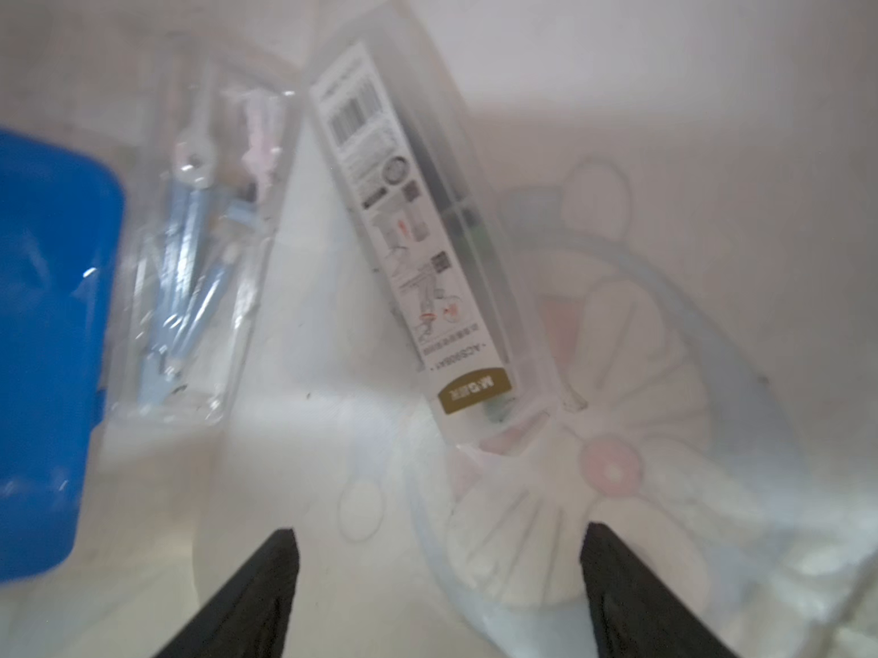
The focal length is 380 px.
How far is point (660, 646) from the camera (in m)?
0.07
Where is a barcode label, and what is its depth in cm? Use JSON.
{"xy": [361, 108], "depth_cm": 13.8}
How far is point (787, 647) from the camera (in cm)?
11.5
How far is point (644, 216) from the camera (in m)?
0.12
